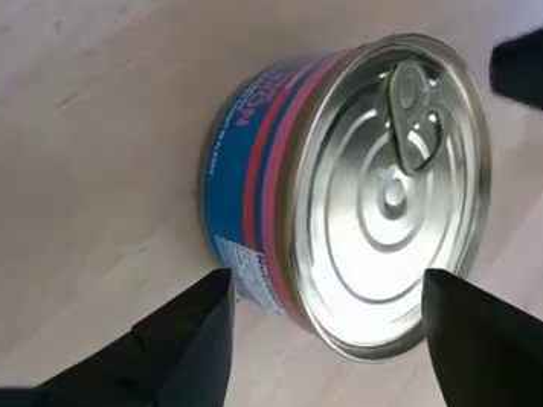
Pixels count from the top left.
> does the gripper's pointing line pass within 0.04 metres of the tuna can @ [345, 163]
Yes
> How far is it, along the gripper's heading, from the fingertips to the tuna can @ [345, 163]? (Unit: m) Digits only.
0.020
